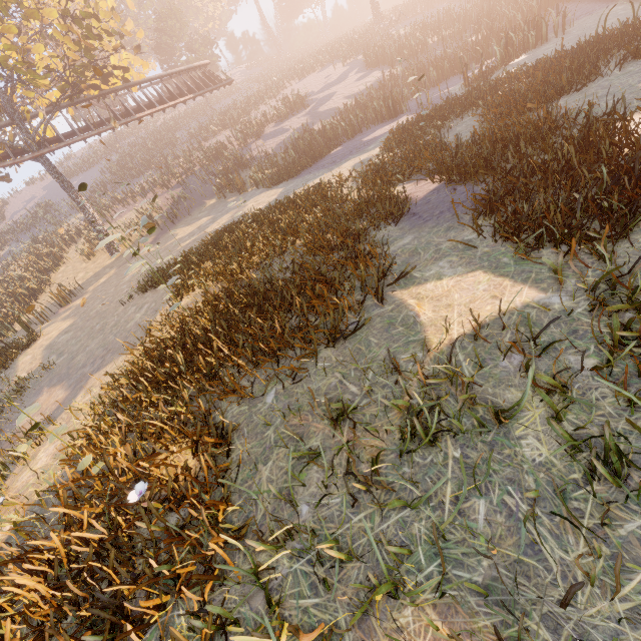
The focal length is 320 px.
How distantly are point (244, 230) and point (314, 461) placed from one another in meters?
9.03

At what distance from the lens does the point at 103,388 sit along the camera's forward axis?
18.0 feet

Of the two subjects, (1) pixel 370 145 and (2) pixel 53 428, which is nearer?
(2) pixel 53 428

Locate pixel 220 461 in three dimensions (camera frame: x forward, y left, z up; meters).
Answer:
(3.36, 1.04, -1.47)

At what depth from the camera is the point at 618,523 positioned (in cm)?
171

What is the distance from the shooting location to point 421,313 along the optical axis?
378 centimetres

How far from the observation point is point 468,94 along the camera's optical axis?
1147 cm

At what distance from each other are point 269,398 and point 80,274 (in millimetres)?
24082

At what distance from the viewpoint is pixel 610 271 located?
2.72 meters

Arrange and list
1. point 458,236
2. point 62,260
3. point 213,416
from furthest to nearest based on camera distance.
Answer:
point 62,260 > point 458,236 > point 213,416

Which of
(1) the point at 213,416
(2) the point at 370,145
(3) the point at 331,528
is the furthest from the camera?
(2) the point at 370,145

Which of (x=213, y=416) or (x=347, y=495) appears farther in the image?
(x=213, y=416)

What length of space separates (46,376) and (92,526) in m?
8.87

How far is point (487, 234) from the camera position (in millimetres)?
4504

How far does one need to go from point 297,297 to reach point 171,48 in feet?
177

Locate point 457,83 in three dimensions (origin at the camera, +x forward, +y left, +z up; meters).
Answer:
(16.06, -6.85, 11.87)

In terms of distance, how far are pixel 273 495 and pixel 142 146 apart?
185 feet

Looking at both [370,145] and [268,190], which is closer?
[370,145]

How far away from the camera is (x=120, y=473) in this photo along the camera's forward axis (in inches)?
149

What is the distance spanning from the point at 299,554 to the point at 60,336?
546 inches

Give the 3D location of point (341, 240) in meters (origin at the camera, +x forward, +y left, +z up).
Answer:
(6.48, -0.41, 1.61)

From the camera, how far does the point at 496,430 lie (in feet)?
7.75

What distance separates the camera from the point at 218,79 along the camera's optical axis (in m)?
25.5
